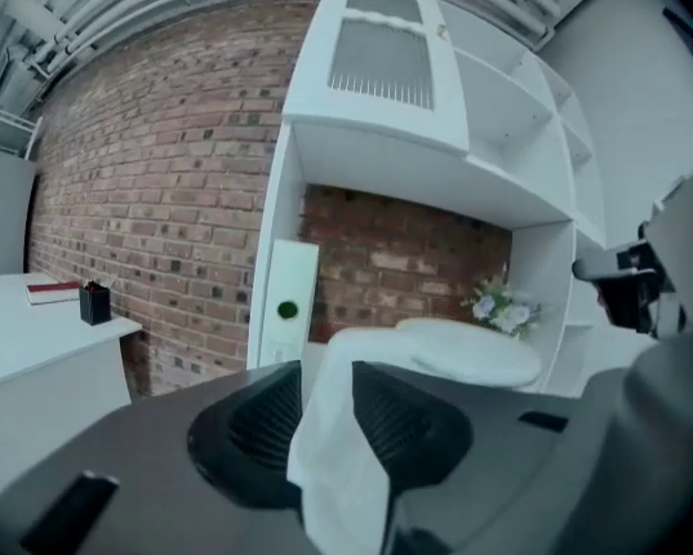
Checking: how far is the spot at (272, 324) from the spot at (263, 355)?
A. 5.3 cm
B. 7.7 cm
A. 5.3 cm
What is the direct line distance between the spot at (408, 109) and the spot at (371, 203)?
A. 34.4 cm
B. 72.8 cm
A. 34.4 cm
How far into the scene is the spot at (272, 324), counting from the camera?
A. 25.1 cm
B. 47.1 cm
A. 25.1 cm
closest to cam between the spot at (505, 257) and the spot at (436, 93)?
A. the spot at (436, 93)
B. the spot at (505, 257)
A. the spot at (436, 93)
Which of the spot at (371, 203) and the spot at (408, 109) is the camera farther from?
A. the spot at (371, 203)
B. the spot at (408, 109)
A. the spot at (371, 203)
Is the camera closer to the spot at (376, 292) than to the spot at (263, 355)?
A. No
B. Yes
A. No
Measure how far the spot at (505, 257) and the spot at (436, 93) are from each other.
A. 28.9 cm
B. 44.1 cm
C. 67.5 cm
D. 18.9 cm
C. 67.5 cm
